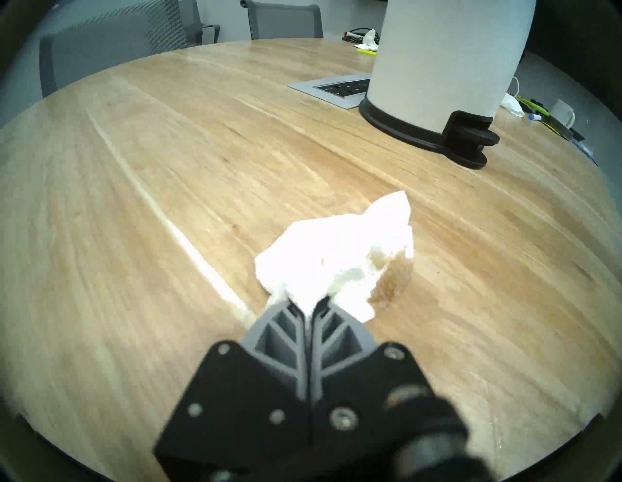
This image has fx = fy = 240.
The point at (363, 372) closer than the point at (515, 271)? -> yes
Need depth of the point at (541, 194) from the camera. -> 240mm
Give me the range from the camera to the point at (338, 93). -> 355mm
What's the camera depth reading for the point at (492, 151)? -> 296mm
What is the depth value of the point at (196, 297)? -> 118mm
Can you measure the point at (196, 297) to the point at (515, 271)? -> 214mm
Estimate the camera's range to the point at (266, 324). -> 88mm
